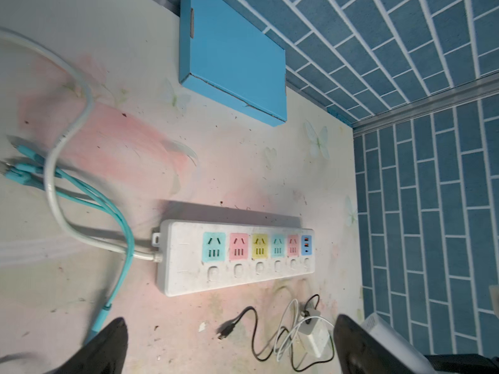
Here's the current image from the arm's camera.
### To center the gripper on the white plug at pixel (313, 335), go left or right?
right

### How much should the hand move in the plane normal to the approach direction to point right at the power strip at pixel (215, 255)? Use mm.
left by 19, down by 88

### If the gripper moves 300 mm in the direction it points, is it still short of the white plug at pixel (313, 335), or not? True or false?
False

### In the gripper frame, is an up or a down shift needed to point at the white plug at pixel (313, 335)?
down

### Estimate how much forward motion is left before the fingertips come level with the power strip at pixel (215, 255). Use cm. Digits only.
14.2

